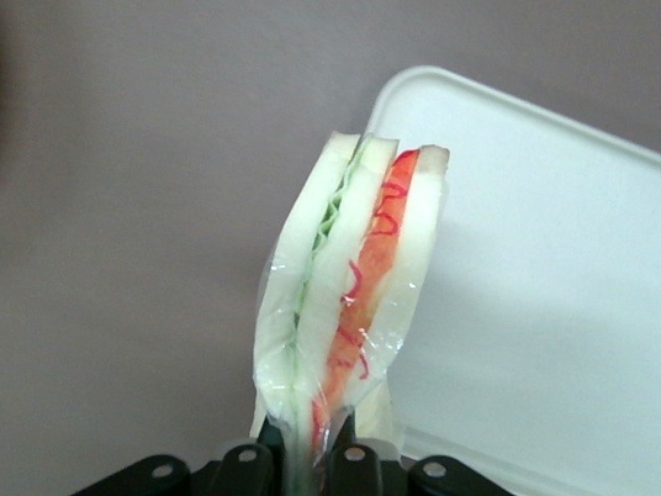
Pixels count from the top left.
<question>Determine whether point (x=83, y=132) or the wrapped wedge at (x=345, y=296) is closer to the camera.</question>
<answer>The wrapped wedge at (x=345, y=296).</answer>
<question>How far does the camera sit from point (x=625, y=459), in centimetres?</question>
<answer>Approximately 34.7 centimetres.</answer>
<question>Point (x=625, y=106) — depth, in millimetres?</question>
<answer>Approximately 313 millimetres.</answer>
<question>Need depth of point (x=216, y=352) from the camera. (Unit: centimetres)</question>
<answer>Approximately 36.3 centimetres.</answer>
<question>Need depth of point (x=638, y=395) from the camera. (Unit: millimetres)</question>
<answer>Approximately 339 millimetres.</answer>
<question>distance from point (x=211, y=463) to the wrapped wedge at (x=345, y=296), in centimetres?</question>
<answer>Approximately 5.7 centimetres.</answer>
